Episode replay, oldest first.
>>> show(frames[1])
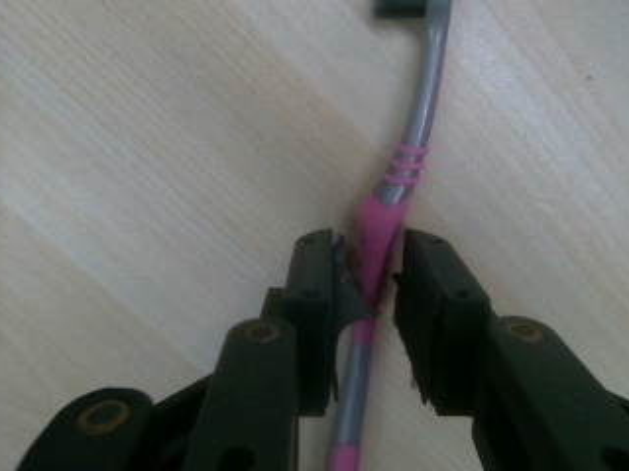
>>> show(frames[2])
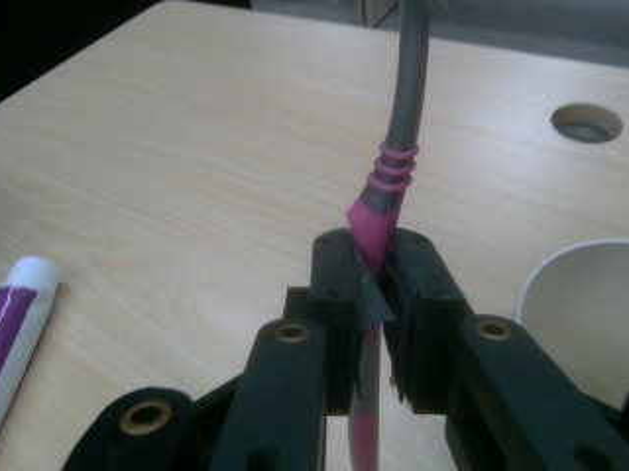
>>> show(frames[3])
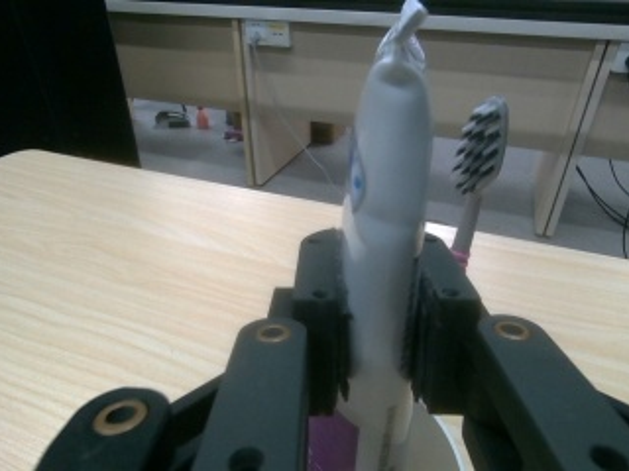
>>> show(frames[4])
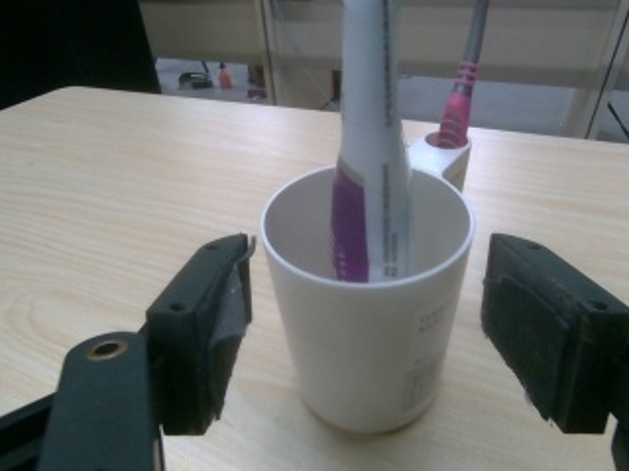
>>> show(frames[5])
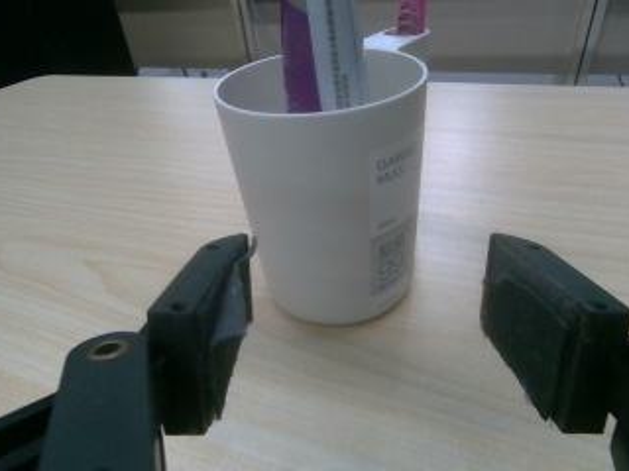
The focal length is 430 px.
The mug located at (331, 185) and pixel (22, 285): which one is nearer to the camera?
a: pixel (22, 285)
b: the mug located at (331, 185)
b
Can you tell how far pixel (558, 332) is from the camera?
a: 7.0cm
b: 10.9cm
a
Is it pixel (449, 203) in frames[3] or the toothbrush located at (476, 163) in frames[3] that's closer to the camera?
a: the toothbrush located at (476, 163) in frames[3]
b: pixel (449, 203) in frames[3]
a
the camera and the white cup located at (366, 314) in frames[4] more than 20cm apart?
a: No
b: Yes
a
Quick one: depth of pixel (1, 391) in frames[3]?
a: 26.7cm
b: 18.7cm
a
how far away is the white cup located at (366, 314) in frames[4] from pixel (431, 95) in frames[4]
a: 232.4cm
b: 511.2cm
a
